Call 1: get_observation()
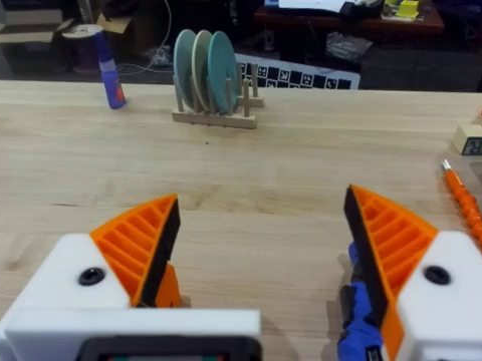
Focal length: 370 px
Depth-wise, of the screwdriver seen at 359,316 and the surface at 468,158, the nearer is the screwdriver seen at 359,316.
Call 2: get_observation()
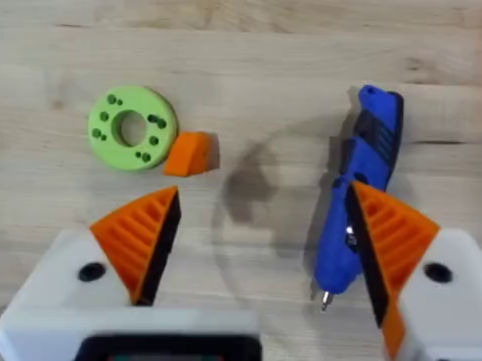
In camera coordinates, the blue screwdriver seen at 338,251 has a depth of 13.5 inches.
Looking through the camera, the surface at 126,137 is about 15.7 inches away.
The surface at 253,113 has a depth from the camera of 15.1 inches.
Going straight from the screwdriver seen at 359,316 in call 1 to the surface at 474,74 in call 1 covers 112.9 inches.
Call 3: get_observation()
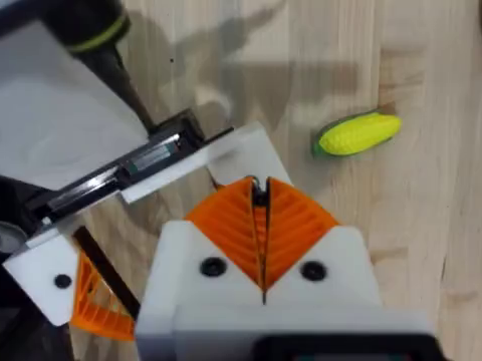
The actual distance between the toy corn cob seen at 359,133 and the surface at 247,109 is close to 4.5 inches.
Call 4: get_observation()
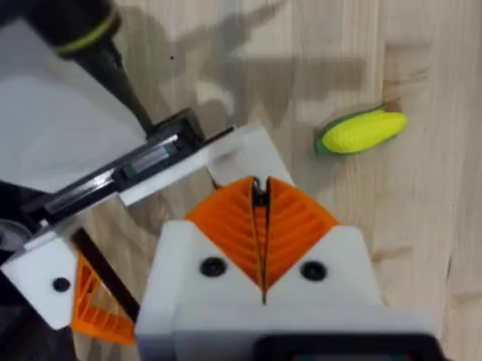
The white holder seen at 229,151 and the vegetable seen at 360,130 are 7.6 inches apart.
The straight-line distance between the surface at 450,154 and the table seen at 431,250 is 4.4 inches.
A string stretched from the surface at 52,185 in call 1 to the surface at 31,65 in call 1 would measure 126.1 inches.
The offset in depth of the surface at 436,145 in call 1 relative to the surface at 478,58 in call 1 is -88.7 inches.
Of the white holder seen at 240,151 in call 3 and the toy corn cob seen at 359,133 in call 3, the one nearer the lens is the white holder.
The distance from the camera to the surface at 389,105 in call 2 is 13.2 inches.
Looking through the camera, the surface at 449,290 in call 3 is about 16.9 inches away.
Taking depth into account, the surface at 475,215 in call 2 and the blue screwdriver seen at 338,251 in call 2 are 6.1 inches apart.
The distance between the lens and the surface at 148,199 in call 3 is 16.0 inches.
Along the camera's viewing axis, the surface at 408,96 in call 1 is 24.0 inches out.
